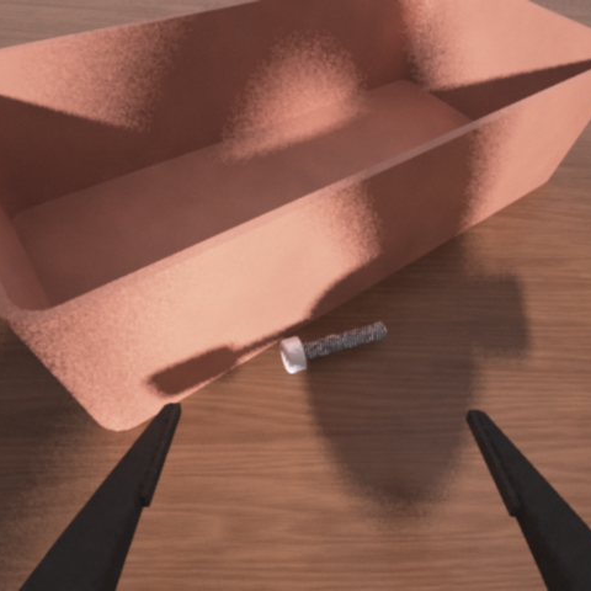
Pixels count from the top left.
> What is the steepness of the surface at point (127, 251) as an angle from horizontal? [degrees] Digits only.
0
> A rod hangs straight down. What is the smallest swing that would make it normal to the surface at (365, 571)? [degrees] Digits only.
0
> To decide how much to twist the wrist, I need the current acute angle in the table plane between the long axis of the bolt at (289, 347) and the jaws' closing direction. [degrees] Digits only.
21
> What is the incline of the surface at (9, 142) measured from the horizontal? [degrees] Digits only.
90
